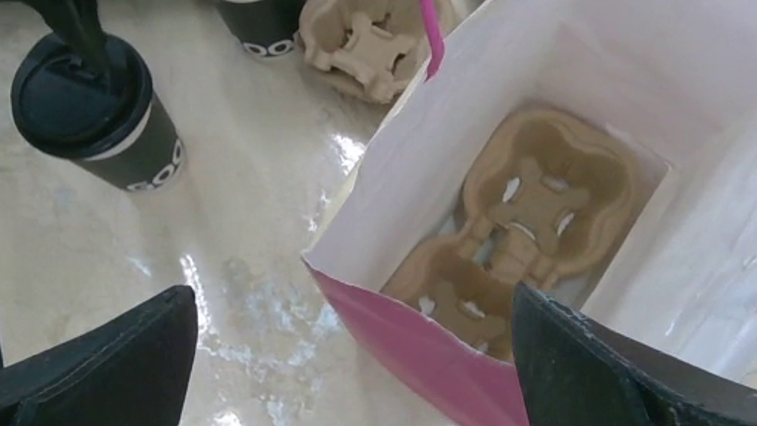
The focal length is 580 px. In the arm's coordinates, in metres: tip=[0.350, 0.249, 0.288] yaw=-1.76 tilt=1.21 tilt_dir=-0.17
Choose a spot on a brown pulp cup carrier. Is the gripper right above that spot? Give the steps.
Brown pulp cup carrier: pixel (550, 195)
Going straight down, the gripper lands at: (378, 379)
Gap right in the picture: about 0.132 m
Gap up in the picture: about 0.132 m
Picture right, in the arm's axes = (cos(yaw), sin(yaw)) = (cos(-1.76), sin(-1.76)) = (-0.188, -0.982)
Picture up, in the arm's axes = (-sin(yaw), cos(yaw)) = (0.982, -0.188)
Move = gap right * picture right + gap up * picture up = 0.132 * (-0.188, -0.982) + 0.132 * (0.982, -0.188) = (0.105, -0.154) m
Target = tip + move = (0.350, 0.249) + (0.105, -0.154) = (0.455, 0.095) m
Length of the move = sqrt(0.105^2 + (-0.154)^2) = 0.186 m
Lined up (within 0.02 m)? 0.186 >= 0.02, so no
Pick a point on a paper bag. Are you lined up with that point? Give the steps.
Paper bag: pixel (663, 19)
Going straight down, the gripper lands at: (378, 379)
Gap right in the picture: about 0.147 m
Gap up in the picture: about 0.155 m
Picture right, in the arm's axes = (cos(yaw), sin(yaw)) = (cos(-1.76), sin(-1.76)) = (-0.188, -0.982)
Picture up, in the arm's axes = (-sin(yaw), cos(yaw)) = (0.982, -0.188)
Move = gap right * picture right + gap up * picture up = 0.147 * (-0.188, -0.982) + 0.155 * (0.982, -0.188) = (0.125, -0.173) m
Target = tip + move = (0.350, 0.249) + (0.125, -0.173) = (0.475, 0.076) m
Length of the move = sqrt(0.125^2 + (-0.173)^2) = 0.213 m
Lined up (within 0.02 m)? 0.213 >= 0.02, so no
